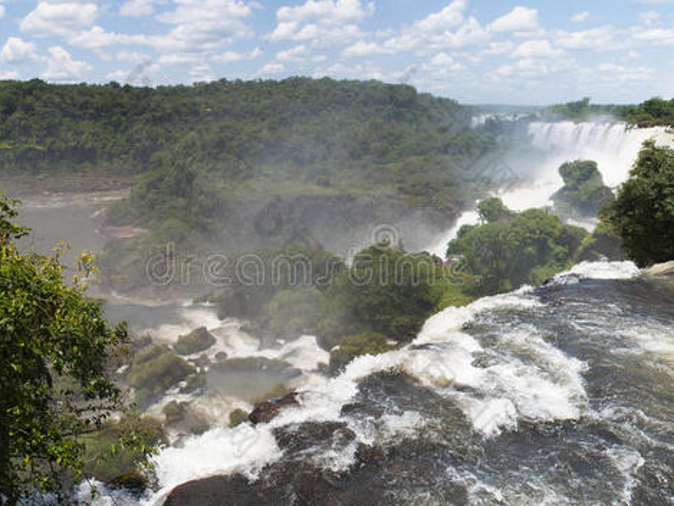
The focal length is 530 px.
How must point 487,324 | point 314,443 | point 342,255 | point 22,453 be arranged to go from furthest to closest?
1. point 342,255
2. point 487,324
3. point 314,443
4. point 22,453

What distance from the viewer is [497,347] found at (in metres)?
11.4

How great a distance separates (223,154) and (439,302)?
153 feet

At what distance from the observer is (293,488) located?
24.5 ft

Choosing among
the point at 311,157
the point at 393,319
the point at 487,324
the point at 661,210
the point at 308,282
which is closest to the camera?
the point at 487,324

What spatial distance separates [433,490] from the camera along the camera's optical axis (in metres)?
7.28

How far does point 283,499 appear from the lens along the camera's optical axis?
727 cm

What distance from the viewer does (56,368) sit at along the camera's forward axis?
4851 mm

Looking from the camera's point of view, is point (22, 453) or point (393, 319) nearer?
point (22, 453)

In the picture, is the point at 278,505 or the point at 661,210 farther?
the point at 661,210

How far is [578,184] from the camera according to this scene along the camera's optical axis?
1644 inches

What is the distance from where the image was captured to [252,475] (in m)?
7.93

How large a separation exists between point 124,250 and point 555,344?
3708 cm

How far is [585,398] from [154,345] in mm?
21544

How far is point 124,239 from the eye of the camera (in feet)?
150

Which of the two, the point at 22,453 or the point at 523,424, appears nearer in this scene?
the point at 22,453

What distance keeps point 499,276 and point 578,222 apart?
16.1 metres

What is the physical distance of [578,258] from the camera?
30807 millimetres

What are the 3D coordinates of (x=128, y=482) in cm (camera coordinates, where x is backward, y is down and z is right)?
(-785, 347, -316)

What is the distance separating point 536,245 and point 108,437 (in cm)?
2383

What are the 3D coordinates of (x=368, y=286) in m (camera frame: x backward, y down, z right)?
(-25.95, 1.66, 1.53)

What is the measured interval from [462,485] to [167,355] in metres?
18.2

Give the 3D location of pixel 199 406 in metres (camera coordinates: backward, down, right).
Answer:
(-20.81, 6.10, -5.51)
